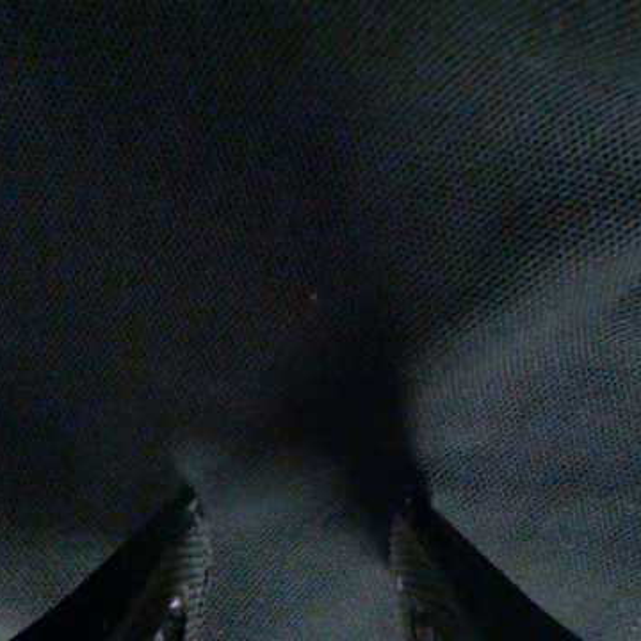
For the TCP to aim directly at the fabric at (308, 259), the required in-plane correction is 2 mm right and 45 mm up.
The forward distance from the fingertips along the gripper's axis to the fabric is 5 mm.
